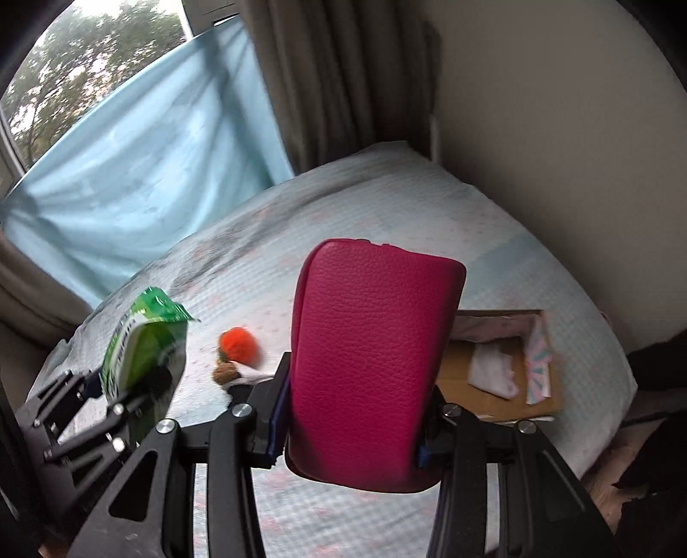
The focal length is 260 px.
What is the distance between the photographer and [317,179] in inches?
27.92

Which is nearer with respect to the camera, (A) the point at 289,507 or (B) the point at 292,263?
(A) the point at 289,507

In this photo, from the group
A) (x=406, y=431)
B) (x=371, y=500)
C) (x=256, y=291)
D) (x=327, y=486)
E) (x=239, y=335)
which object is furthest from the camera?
(x=256, y=291)

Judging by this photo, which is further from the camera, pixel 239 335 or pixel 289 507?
pixel 239 335

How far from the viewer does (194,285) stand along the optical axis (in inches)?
25.36

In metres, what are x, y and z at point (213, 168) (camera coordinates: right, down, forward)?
(-0.489, -0.474, 0.830)

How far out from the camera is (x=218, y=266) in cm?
65.7

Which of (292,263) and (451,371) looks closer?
(451,371)

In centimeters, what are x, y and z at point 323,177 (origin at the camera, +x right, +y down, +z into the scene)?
(-5.6, -33.3, 71.1)

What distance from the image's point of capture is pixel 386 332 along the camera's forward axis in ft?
0.261

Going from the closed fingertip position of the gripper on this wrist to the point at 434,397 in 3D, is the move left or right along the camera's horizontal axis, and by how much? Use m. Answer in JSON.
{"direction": "right", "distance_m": 0.032}

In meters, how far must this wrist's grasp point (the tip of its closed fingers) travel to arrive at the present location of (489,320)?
0.335

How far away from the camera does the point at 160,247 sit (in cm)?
93.0

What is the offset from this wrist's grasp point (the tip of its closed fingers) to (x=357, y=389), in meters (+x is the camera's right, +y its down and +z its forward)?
(0.003, -0.006, -0.049)

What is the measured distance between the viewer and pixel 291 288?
1.914ft

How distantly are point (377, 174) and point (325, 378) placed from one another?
2.467 ft

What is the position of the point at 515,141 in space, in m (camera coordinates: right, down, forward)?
(0.486, -0.431, 0.537)

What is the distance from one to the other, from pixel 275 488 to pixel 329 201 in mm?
688

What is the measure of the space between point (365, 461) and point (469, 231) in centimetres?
61.1

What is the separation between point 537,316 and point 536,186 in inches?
18.22

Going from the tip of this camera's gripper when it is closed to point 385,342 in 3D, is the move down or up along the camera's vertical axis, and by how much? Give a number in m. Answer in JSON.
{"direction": "up", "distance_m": 0.022}

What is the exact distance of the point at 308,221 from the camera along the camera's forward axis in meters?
0.677

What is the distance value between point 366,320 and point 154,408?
5.64 inches

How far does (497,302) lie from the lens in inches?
18.29

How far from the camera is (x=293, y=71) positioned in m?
0.529

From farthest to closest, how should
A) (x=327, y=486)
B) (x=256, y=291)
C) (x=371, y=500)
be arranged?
(x=256, y=291) → (x=327, y=486) → (x=371, y=500)

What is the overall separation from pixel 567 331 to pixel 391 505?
0.470 metres
